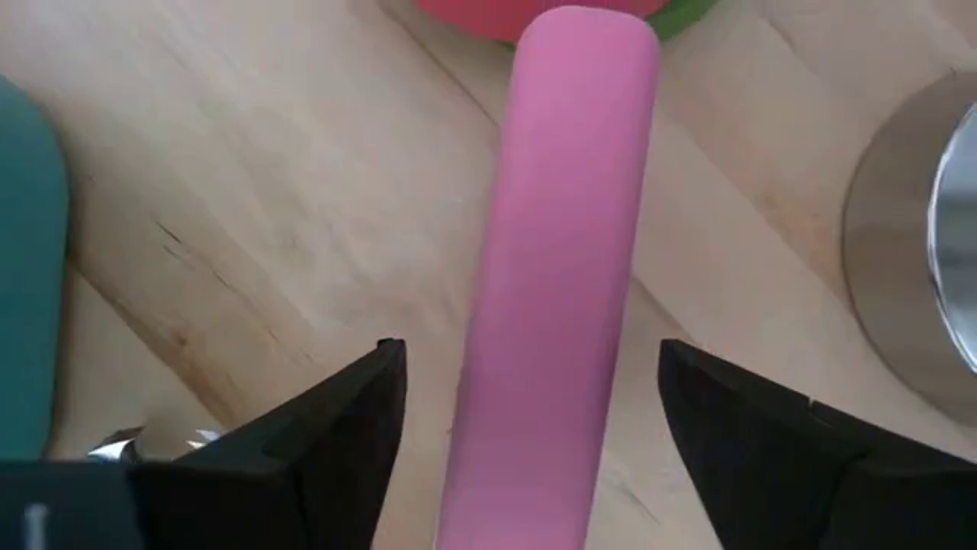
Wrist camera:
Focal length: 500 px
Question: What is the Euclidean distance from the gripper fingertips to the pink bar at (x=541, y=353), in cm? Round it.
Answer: About 2 cm

